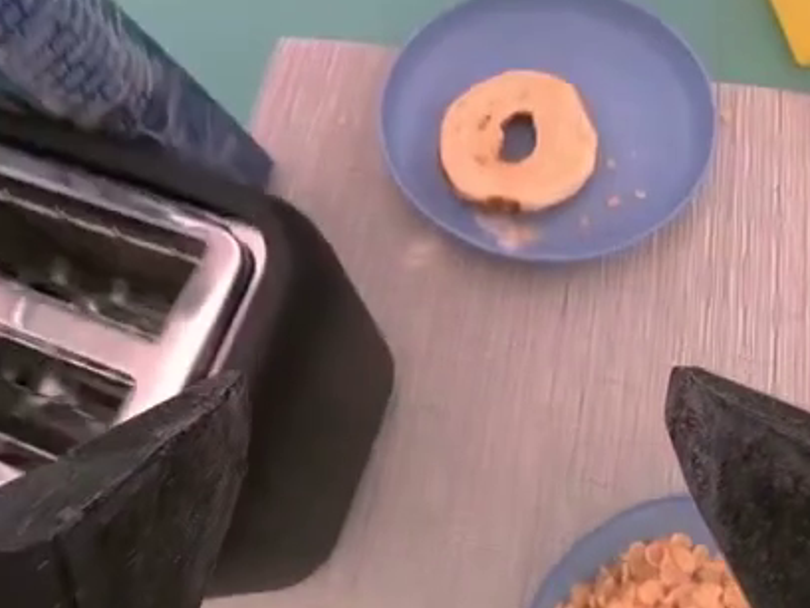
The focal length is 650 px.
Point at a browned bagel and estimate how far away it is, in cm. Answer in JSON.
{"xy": [519, 185], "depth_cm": 36.5}
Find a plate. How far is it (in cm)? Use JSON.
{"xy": [562, 30], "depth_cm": 41.6}
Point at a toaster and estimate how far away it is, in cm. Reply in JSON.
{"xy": [104, 243], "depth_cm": 23.4}
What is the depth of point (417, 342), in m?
0.365
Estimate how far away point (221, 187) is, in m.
0.209
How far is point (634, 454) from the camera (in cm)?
33.3
